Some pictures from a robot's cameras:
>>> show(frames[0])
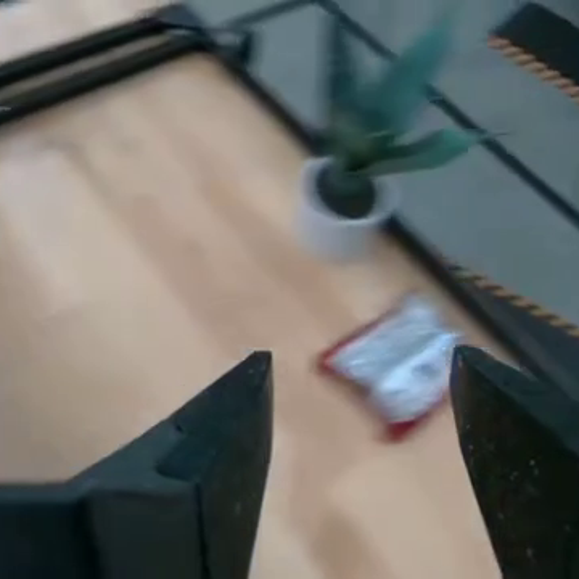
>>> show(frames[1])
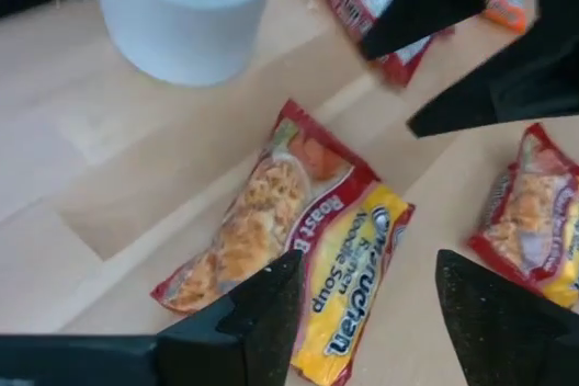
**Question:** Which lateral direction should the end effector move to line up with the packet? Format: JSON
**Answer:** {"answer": "right"}

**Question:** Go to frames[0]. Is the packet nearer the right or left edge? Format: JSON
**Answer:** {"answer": "right"}

